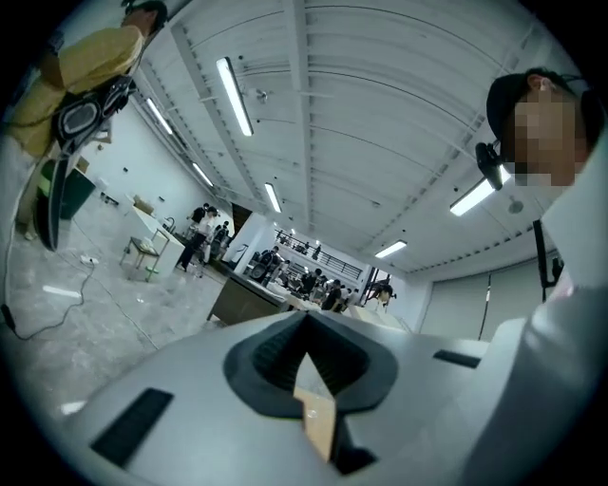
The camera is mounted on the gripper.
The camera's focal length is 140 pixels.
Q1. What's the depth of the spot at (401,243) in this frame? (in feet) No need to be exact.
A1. 7 feet or so.

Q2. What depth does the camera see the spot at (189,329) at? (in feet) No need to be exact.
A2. 3 feet, roughly.

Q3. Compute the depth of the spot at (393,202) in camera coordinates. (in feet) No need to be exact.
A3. Maybe 6 feet.

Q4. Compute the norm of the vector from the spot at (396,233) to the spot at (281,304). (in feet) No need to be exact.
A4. Roughly 8 feet.

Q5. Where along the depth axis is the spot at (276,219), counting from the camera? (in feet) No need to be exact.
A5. The spot at (276,219) sits about 13 feet away.

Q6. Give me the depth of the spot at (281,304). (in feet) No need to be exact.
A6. About 5 feet.

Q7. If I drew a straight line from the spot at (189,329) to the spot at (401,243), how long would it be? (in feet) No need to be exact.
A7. Close to 11 feet.

